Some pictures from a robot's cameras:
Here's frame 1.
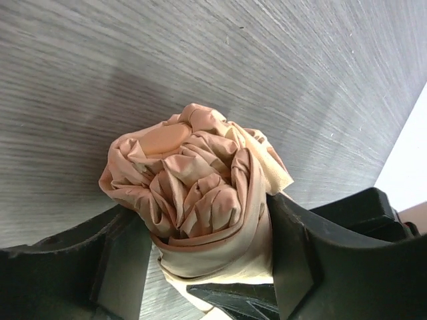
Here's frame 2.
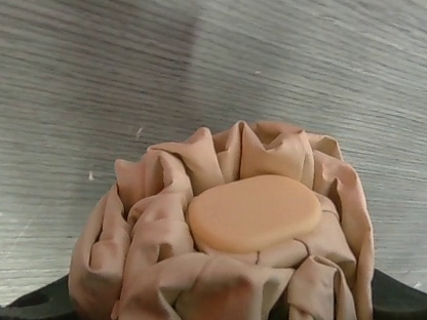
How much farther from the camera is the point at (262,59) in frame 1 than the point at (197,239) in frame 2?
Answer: 0.098 meters
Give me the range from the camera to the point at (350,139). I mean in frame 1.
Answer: 0.353 meters
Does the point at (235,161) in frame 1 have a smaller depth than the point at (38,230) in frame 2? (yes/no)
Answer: yes
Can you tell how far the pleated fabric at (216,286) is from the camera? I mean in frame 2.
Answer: 0.065 meters
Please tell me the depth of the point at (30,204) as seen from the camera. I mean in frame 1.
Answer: 0.111 meters
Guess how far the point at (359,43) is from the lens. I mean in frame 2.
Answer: 0.146 meters
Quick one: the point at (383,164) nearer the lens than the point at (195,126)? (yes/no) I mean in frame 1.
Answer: no
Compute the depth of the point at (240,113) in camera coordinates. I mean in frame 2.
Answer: 0.146 meters
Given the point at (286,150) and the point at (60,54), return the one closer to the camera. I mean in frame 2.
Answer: the point at (286,150)
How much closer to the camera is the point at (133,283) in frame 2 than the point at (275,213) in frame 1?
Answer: 0.048 meters
